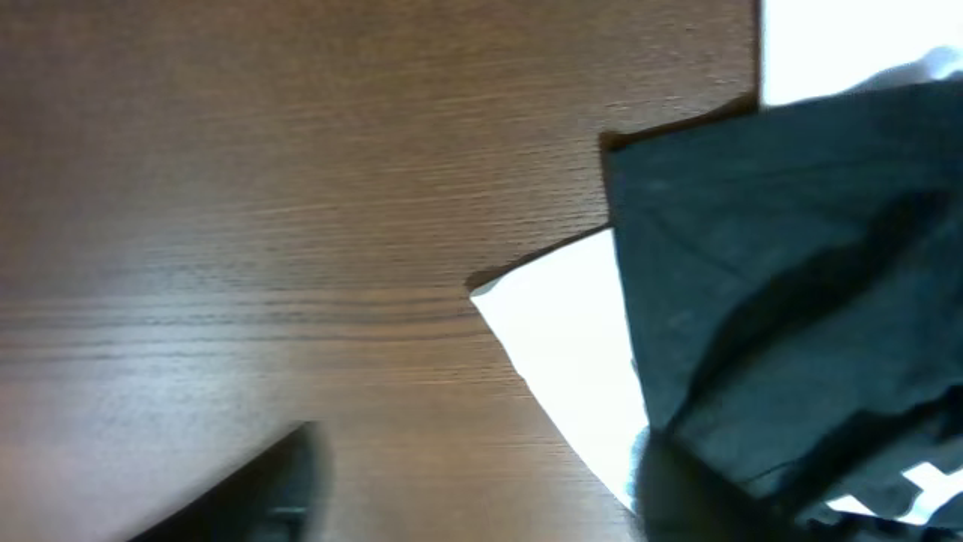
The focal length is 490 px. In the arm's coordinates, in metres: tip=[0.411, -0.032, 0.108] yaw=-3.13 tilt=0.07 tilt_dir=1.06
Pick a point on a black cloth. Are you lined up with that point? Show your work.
Black cloth: pixel (787, 208)
Going straight down, the gripper lands at: (488, 221)
Gap right in the image: about 0.112 m
Gap up in the image: about 0.011 m
Image right, in the arm's axes = (cos(yaw), sin(yaw)) = (cos(-3.13), sin(-3.13)) = (-1.000, -0.012)
Image up, in the arm's axes = (-sin(yaw), cos(yaw)) = (0.012, -1.000)
Move = gap right * image right + gap up * image up = 0.112 * (-1.000, -0.012) + 0.011 * (0.012, -1.000) = (-0.112, -0.012) m
New position = tip + move = (0.411, -0.032) + (-0.112, -0.012) = (0.299, -0.044) m
Length of the move = sqrt((-0.112)^2 + (-0.012)^2) = 0.113 m
Lined up (within 0.02 m)? 0.113 >= 0.02, so no
